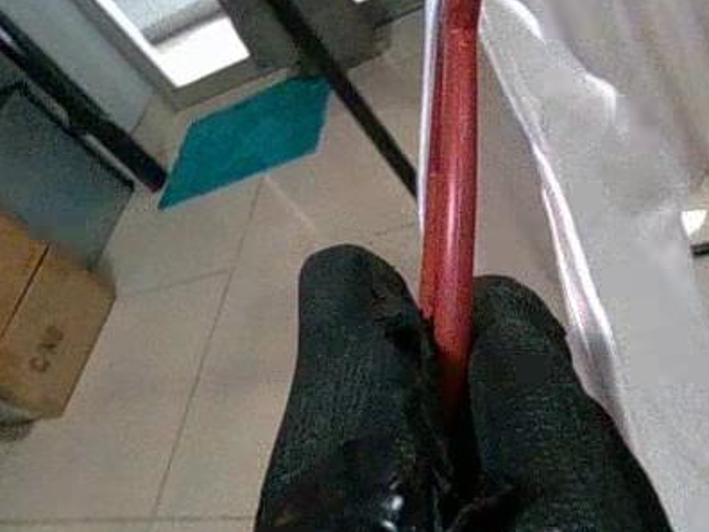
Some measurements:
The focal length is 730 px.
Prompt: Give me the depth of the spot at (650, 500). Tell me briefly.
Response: The camera is 6.2 centimetres from the spot at (650, 500).

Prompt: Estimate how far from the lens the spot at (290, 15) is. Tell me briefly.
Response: That's 68.9 centimetres.

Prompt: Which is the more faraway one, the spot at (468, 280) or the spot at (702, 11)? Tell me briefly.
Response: The spot at (702, 11) is more distant.

